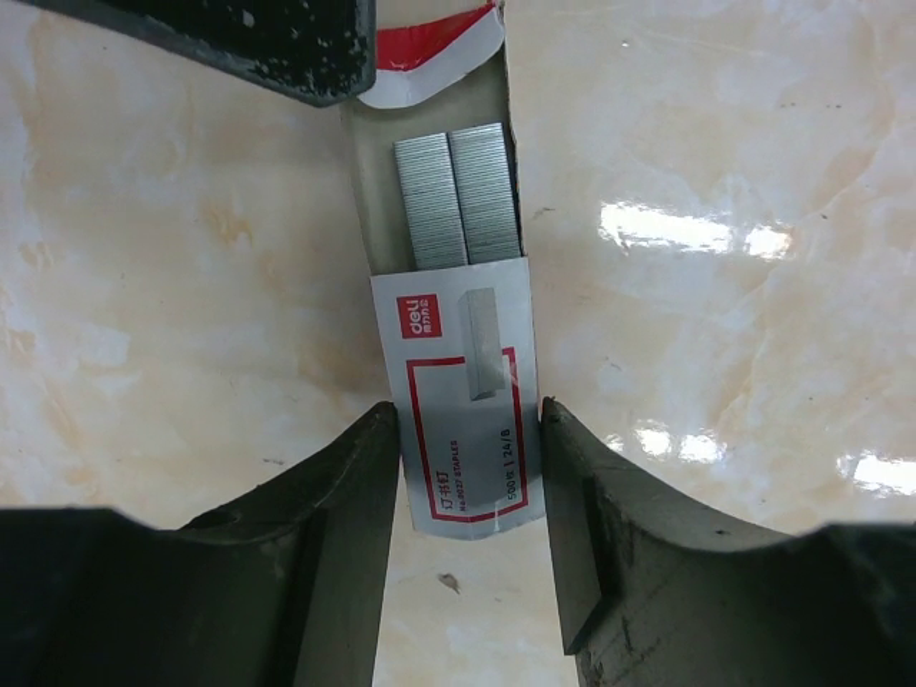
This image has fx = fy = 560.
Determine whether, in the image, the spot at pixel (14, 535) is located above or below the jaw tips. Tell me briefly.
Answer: In the image, the spot at pixel (14, 535) is below the jaw tips.
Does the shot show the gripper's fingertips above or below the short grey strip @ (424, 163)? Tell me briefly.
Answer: The gripper's fingertips appear below the short grey strip @ (424, 163) in the shot.
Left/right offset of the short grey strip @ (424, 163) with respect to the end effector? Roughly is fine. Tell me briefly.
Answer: Maybe 1 cm to the left.
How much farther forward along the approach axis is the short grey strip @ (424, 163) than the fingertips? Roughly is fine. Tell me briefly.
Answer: 3 cm forward.
